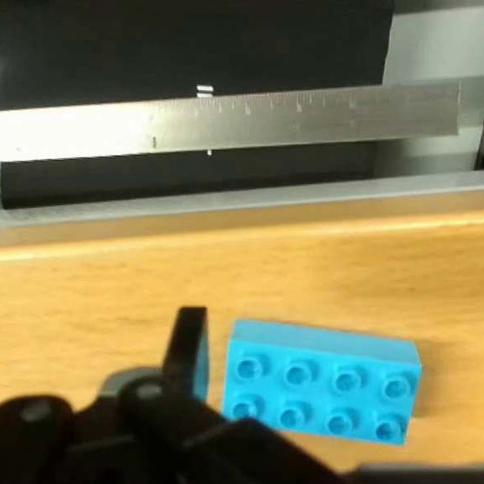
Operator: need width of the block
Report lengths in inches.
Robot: approx. 1.5 in
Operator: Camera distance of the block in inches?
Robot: approx. 8.2 in
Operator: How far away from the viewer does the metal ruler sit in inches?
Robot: approx. 12.1 in
